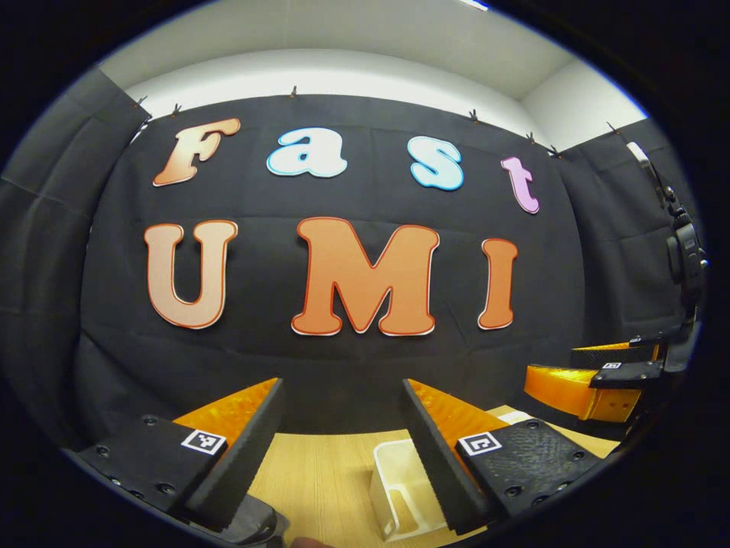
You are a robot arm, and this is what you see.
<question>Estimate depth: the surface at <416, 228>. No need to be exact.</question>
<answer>about 63 centimeters</answer>
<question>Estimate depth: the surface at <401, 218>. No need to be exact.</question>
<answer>about 64 centimeters</answer>
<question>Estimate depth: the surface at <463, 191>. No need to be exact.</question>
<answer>about 68 centimeters</answer>
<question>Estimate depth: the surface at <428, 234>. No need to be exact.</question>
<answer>about 64 centimeters</answer>
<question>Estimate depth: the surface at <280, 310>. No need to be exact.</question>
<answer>about 55 centimeters</answer>
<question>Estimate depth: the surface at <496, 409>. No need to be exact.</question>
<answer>about 66 centimeters</answer>
